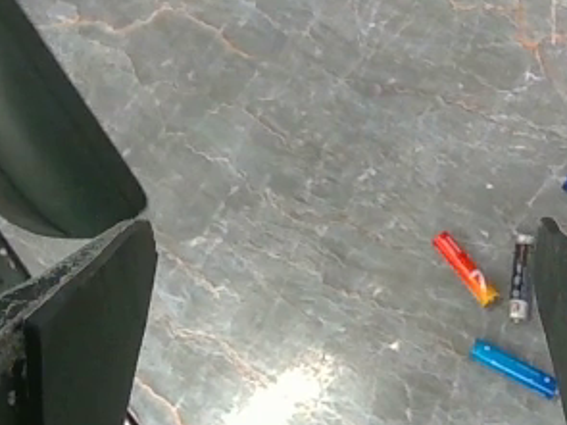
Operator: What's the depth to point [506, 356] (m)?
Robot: Roughly 0.354 m from the viewpoint.
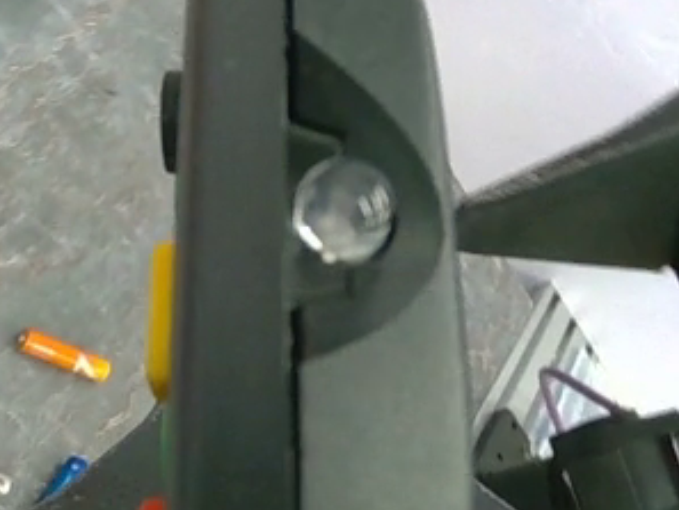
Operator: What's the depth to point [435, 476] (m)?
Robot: Roughly 0.054 m from the viewpoint.
